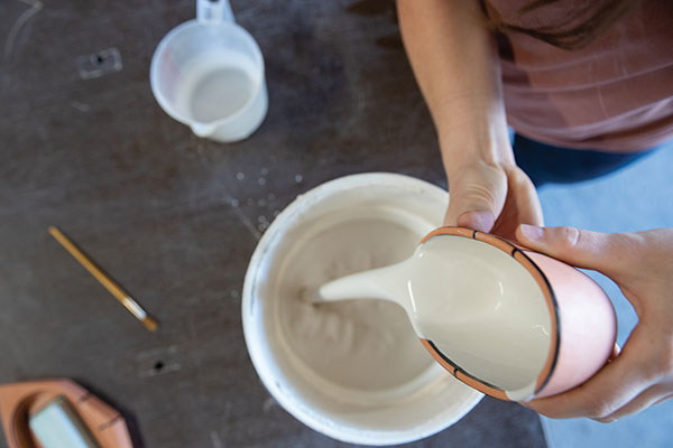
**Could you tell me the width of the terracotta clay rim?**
11.5 cm

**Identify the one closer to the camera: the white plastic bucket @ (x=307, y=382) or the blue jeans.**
the white plastic bucket

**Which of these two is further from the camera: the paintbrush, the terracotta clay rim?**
the paintbrush

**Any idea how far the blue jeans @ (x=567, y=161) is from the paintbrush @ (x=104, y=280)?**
61.7 cm

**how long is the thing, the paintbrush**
17.5 cm

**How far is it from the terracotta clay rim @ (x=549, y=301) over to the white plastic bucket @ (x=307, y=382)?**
34.2 cm

